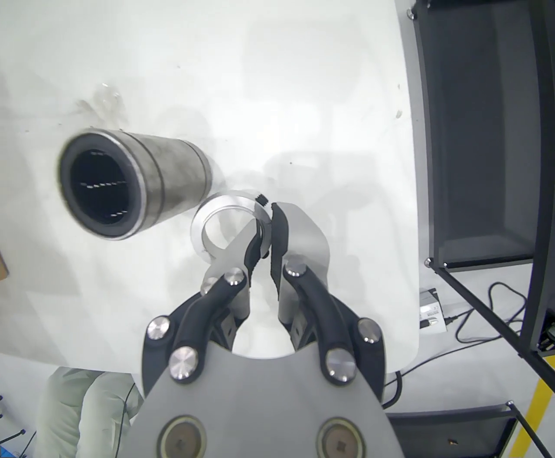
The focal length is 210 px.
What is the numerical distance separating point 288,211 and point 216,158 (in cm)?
6.9

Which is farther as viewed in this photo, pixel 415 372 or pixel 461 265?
pixel 415 372

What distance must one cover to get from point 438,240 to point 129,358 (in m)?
0.851

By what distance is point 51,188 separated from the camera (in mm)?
181

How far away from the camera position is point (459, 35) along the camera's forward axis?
488 mm

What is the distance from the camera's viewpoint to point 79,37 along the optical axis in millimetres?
138

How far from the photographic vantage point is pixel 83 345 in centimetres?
24.0

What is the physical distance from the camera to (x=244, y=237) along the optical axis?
0.111 metres

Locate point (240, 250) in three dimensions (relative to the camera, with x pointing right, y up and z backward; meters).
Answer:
(-0.014, -0.015, -0.102)

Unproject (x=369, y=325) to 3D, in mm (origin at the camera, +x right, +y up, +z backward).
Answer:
(36, -37, -70)

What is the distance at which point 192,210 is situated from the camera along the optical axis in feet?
0.527

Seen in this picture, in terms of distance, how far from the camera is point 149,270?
18.6cm

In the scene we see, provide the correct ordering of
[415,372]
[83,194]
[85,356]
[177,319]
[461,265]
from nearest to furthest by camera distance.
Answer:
[177,319]
[83,194]
[85,356]
[461,265]
[415,372]

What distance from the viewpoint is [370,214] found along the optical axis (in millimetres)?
137

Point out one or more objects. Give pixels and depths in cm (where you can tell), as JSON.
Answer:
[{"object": "cylinder", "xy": [138, 181], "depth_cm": 8.6}, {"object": "thin silver ring", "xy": [213, 211]}]

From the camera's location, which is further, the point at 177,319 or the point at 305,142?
the point at 305,142

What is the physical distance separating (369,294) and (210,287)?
0.127 m

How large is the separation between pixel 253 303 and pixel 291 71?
0.172m
